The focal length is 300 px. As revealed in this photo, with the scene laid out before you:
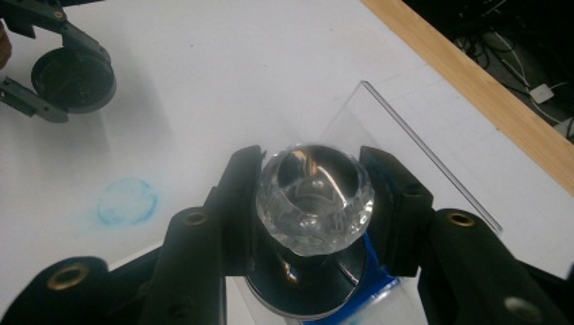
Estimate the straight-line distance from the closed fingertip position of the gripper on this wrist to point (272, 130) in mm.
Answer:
201

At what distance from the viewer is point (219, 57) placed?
35.5 cm

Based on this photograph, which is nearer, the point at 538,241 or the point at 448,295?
the point at 448,295

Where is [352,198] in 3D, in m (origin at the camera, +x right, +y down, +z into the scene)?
(0.020, 0.011, 0.087)

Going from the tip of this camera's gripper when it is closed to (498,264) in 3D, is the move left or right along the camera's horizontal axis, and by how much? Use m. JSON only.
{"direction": "right", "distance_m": 0.032}

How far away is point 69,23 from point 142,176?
134 millimetres

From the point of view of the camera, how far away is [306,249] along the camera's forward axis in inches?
3.36

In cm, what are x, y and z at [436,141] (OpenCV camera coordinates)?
(16.6, -2.3, 32.3)

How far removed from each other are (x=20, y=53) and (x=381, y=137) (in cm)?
40.8

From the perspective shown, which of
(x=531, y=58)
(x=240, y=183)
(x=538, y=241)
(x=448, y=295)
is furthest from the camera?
(x=531, y=58)

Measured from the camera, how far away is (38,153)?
0.878ft

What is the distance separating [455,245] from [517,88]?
1.823 metres

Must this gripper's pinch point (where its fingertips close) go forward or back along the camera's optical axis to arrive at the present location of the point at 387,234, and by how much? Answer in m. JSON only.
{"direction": "back", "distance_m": 0.031}

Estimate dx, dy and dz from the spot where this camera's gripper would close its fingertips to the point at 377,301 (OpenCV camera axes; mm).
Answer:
(63, 103, 119)

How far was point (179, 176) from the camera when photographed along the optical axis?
27.0cm

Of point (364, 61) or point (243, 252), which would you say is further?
point (364, 61)

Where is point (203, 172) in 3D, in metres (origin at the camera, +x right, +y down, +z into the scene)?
(-0.077, 0.010, 0.274)

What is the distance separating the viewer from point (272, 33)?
38.9 centimetres

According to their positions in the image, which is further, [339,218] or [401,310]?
[401,310]

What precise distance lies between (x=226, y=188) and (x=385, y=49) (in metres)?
0.385

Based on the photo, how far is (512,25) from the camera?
5.304ft

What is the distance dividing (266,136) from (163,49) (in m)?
0.175

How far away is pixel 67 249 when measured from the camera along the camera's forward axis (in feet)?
0.749

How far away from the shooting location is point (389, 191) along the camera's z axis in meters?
0.081

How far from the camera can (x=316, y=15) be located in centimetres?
41.9

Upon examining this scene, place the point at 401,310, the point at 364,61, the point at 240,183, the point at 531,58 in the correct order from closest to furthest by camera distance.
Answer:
the point at 240,183 → the point at 401,310 → the point at 364,61 → the point at 531,58
